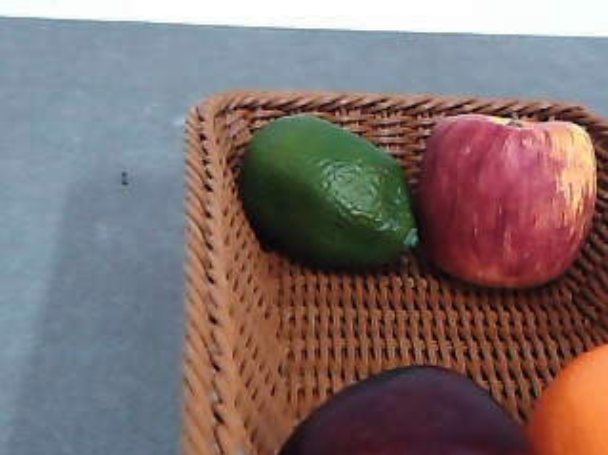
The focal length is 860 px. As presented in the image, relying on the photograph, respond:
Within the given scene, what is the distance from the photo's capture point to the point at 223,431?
0.671 ft

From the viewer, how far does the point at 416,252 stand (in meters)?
0.385

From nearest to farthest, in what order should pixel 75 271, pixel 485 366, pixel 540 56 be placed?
pixel 485 366 → pixel 75 271 → pixel 540 56

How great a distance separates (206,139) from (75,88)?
0.239 m

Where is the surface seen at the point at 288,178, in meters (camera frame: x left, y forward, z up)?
(0.006, 0.356, 0.020)

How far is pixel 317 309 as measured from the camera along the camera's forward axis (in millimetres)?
349

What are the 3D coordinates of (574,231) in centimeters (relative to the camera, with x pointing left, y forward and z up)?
(-10.6, 34.6, -0.2)

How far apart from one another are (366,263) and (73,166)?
0.622ft

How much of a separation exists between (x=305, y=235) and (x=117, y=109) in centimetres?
22.8

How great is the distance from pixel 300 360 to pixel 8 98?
31.5 centimetres

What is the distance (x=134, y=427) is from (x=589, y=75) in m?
0.502

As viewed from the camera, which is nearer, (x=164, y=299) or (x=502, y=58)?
(x=164, y=299)

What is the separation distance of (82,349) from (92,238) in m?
0.084

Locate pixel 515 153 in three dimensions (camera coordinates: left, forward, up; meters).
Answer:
(-0.080, 0.336, 0.028)

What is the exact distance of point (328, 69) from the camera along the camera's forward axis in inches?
25.23

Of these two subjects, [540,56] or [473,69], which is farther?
[540,56]

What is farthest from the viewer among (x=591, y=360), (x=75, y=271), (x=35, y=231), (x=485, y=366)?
(x=35, y=231)

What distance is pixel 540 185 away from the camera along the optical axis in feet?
1.102

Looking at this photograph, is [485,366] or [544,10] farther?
[544,10]

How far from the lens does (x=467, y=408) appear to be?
0.214m

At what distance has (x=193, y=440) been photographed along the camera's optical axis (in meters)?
0.204

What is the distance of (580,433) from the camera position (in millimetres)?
224

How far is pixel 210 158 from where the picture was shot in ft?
1.118
